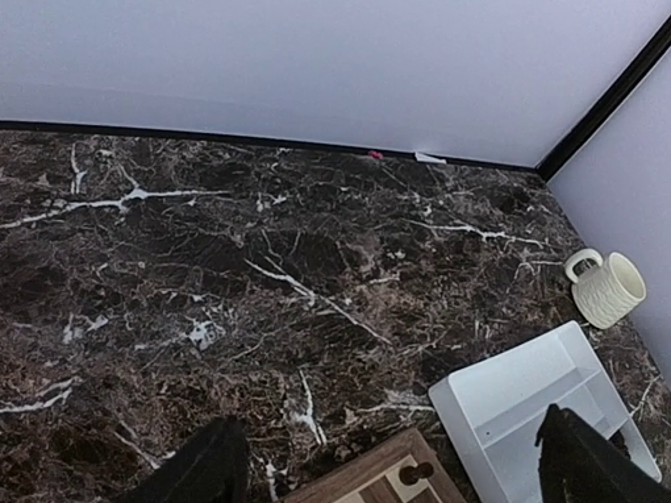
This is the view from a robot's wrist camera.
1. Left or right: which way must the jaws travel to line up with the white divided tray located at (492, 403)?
right
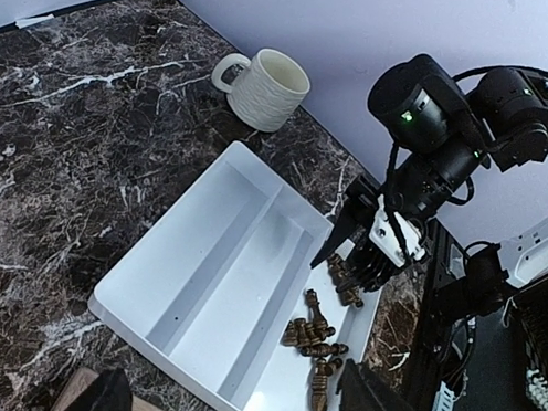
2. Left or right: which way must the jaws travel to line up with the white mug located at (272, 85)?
right
